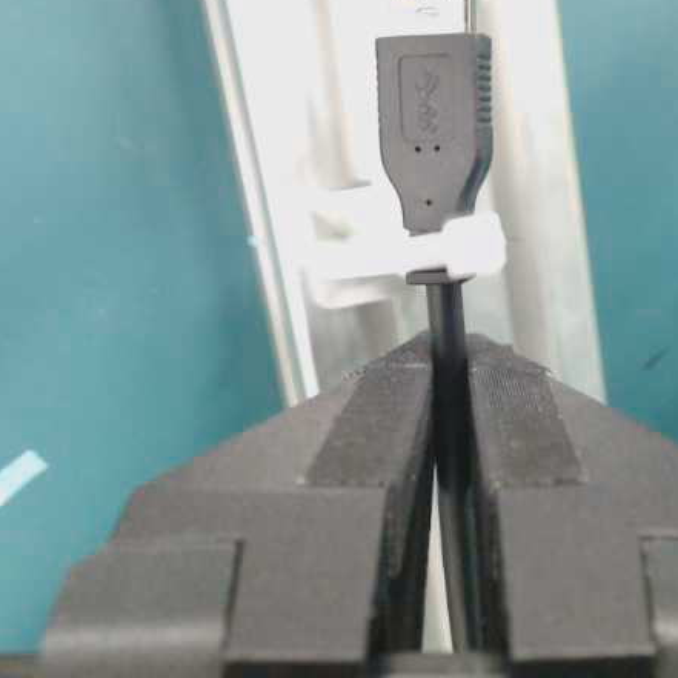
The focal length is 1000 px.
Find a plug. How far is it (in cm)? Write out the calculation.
Location: (435, 125)
Endpoints: (379, 87), (489, 85)
Apparent size = sqrt((489 - 379)^2 + (87 - 85)^2) = 110 px
True size ≈ 1.3 cm
Depth = focal length * true size / apparent size = 1000 * 1.3 / 110 = 11.8 cm
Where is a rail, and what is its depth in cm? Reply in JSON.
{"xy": [526, 171], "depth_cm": 19.6}
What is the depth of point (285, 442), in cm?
10.4
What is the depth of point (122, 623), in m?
0.079
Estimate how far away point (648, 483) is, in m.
0.092
